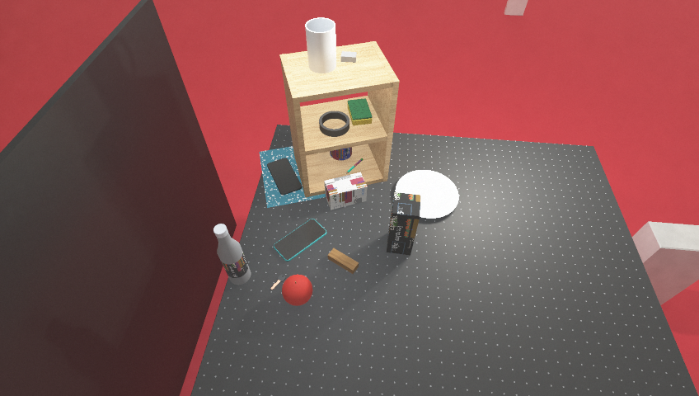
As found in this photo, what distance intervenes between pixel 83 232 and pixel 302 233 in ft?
1.848

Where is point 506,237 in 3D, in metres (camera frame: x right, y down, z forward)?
(0.480, 0.120, 1.209)

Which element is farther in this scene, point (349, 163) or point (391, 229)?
point (349, 163)

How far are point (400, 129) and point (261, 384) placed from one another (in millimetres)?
1979

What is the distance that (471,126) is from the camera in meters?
2.639

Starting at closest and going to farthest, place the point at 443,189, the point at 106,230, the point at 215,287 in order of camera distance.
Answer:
1. the point at 106,230
2. the point at 443,189
3. the point at 215,287

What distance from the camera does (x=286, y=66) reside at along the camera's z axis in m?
1.082

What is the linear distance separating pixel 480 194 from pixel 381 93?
47.7 centimetres

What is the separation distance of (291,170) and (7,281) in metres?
0.796

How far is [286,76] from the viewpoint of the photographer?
105.3 centimetres

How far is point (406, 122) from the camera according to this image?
266.2cm

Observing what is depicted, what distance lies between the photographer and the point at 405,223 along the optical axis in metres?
1.050

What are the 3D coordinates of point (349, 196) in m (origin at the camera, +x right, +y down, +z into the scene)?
(0.001, -0.004, 1.248)

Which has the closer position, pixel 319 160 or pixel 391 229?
pixel 391 229

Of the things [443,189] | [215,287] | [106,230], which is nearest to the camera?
[106,230]

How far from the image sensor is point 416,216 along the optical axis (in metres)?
1.018

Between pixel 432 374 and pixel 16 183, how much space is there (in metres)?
0.994

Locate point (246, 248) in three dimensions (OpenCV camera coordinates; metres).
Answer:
(-0.308, 0.151, 1.178)

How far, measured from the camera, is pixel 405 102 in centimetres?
279.5

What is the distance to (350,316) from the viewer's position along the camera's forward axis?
104.9 centimetres

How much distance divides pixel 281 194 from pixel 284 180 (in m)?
0.059

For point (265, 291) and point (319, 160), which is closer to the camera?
point (265, 291)

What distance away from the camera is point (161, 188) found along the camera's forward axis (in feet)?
4.388
